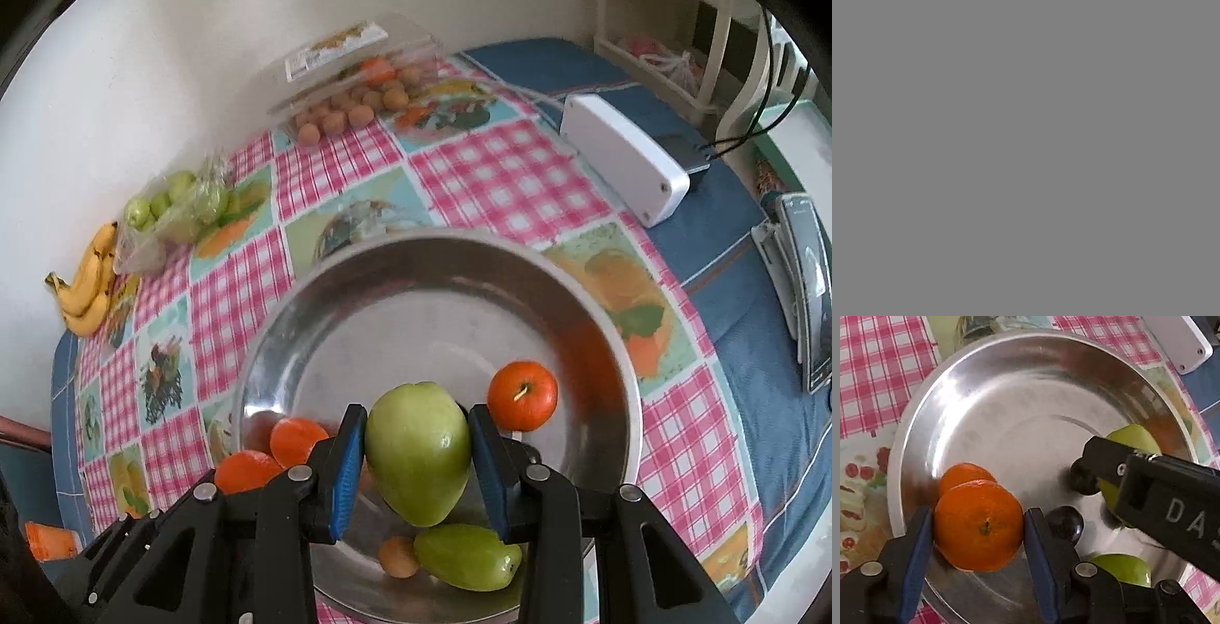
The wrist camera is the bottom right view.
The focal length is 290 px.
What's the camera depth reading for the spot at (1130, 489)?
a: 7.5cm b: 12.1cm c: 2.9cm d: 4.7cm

a

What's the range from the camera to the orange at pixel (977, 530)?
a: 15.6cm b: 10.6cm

b

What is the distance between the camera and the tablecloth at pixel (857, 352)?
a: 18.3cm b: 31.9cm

a

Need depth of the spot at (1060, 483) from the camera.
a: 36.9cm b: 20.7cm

b

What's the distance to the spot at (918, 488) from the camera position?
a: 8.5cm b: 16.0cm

b

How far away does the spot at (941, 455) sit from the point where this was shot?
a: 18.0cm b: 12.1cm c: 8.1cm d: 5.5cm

a

